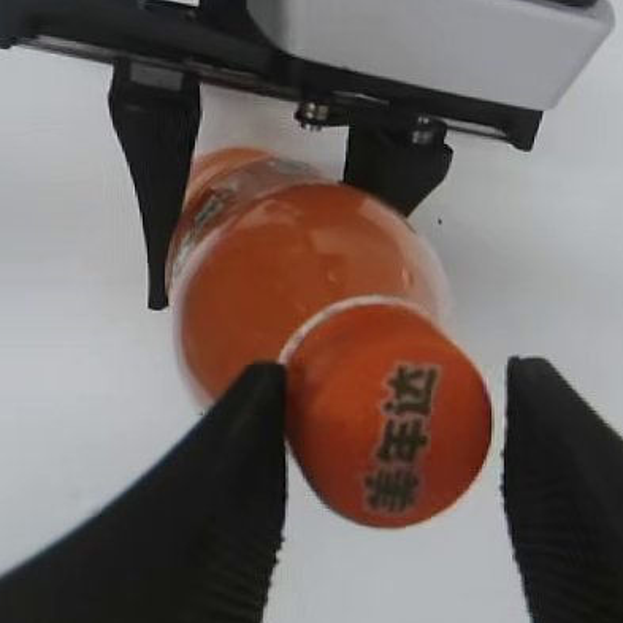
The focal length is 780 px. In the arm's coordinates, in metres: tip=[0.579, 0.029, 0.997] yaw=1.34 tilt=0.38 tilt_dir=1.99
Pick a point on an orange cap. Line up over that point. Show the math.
Orange cap: pixel (398, 424)
Where the gripper would land: (402, 422)
Error right in the picture ~ -0.003 m
Error up in the picture ~ 0.003 m
Picture right, in the arm's axes = (cos(yaw), sin(yaw)) = (cos(1.34), sin(1.34)) = (0.229, 0.973)
Picture up, in the arm's axes = (-sin(yaw), cos(yaw)) = (-0.973, 0.229)
Move = error right * picture right + error up * picture up = -0.003 * (0.229, 0.973) + 0.003 * (-0.973, 0.229) = (-0.004, -0.002) m
Goal = tip + move = (0.579, 0.029) + (-0.004, -0.002) = (0.575, 0.027) m
Distance to move = sqrt((-0.004)**2 + (-0.002)**2) = 0.004 m
Lined up before moving (within 0.02 m)? 0.004 < 0.02, so yes
